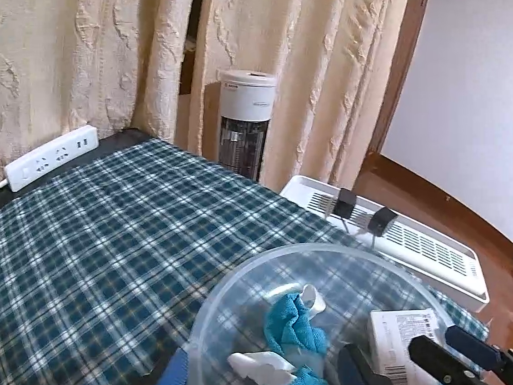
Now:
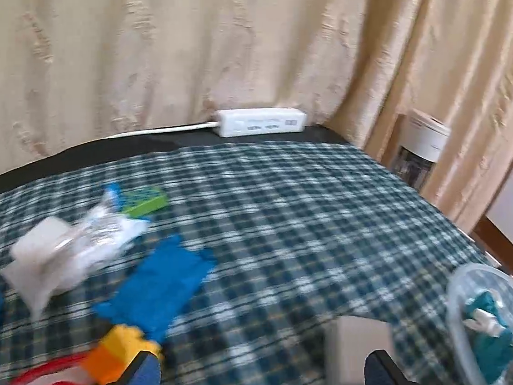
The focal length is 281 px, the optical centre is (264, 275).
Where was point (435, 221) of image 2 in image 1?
[239, 199]
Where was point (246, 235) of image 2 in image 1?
[1, 316]
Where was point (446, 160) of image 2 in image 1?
[298, 112]
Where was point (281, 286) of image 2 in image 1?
[19, 369]
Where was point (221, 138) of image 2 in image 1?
[12, 194]
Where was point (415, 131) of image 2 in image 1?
[232, 95]
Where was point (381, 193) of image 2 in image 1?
[164, 191]
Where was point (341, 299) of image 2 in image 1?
[72, 367]
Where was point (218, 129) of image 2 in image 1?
[9, 185]
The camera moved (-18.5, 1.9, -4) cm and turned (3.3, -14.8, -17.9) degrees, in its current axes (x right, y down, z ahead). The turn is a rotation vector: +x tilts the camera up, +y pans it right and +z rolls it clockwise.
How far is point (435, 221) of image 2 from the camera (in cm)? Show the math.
In image 1: (239, 199)
Lens distortion: too large to triangulate
Depth ≈ 37.7 cm
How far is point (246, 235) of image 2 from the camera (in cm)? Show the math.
In image 1: (1, 316)
Lens distortion: too large to triangulate
Depth ≈ 27.8 cm
